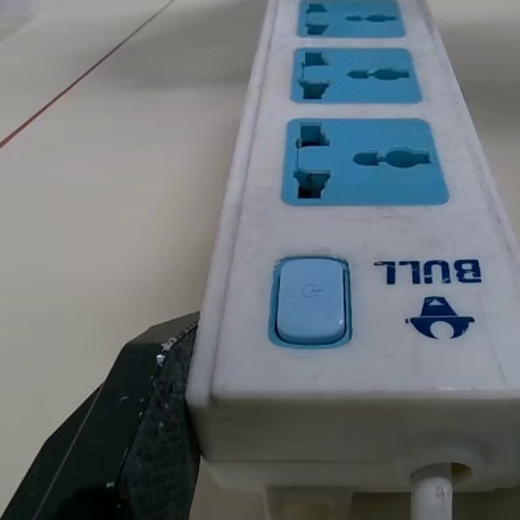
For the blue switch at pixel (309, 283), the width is 1.1 cm.
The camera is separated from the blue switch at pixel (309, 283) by 8.4 cm.
